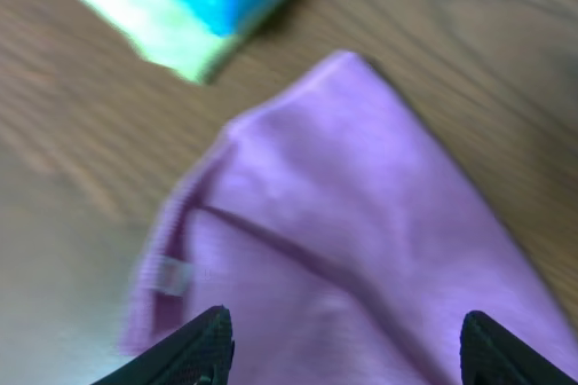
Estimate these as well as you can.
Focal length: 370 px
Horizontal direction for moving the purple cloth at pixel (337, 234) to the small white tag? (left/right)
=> left
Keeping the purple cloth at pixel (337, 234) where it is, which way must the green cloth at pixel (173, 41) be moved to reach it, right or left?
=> right
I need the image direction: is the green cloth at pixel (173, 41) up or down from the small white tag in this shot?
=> up
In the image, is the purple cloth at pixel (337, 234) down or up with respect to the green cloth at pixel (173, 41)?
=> down
